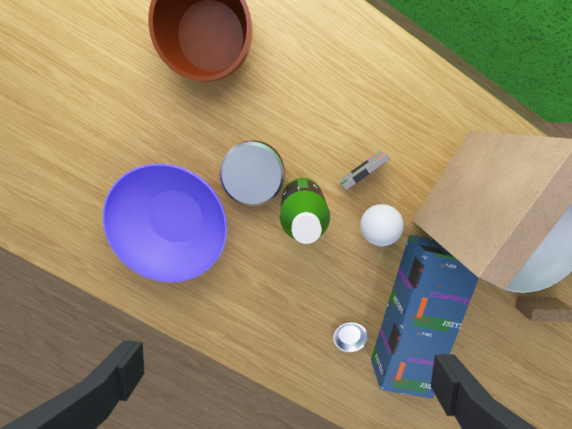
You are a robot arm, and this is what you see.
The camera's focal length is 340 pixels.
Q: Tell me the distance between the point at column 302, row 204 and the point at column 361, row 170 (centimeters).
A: 11.7
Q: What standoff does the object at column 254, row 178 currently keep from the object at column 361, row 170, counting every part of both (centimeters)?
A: 7.5
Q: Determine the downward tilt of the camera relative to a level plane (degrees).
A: 74
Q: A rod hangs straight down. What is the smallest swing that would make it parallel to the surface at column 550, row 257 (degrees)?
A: 54
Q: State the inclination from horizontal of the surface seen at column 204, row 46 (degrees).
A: 0
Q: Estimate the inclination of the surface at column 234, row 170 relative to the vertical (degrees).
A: 90
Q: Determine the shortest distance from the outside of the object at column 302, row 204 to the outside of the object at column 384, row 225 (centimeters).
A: 5.5
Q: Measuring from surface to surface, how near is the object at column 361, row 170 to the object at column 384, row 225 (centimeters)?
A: 4.2
